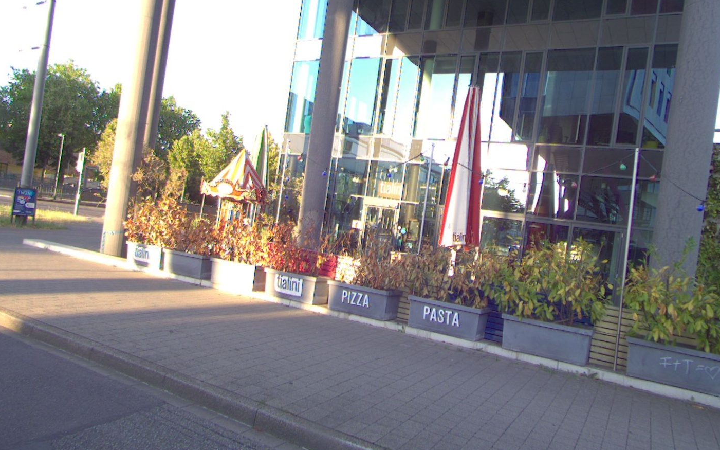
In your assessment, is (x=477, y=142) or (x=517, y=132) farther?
(x=517, y=132)

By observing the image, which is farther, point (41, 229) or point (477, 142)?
point (41, 229)

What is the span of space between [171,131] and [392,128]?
204 ft

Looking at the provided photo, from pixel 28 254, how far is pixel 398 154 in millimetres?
10777

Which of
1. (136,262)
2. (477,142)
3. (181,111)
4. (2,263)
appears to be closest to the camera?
(2,263)

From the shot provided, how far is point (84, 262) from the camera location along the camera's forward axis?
34.0 feet

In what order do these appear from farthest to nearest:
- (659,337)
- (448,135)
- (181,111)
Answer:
(181,111) → (448,135) → (659,337)

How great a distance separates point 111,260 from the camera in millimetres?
10304

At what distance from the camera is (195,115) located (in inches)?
3052

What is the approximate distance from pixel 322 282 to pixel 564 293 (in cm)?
357

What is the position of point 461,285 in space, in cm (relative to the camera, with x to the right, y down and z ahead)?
(130, 75, 648)

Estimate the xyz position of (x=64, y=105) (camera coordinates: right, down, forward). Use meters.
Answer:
(-33.57, -13.03, 57.73)

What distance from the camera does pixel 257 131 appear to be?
50.4 feet

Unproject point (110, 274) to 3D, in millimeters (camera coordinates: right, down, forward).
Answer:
(-4479, 858, 9131)

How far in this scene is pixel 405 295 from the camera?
751cm

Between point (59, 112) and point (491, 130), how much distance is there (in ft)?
188

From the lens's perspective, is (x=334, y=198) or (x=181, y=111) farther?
(x=181, y=111)

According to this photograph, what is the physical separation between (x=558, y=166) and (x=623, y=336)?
9385 millimetres

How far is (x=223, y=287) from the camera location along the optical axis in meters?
8.72

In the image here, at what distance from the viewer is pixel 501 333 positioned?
22.2 ft

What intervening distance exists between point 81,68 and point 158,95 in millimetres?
66232

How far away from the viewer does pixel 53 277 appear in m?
7.97

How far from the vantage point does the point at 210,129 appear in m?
30.9
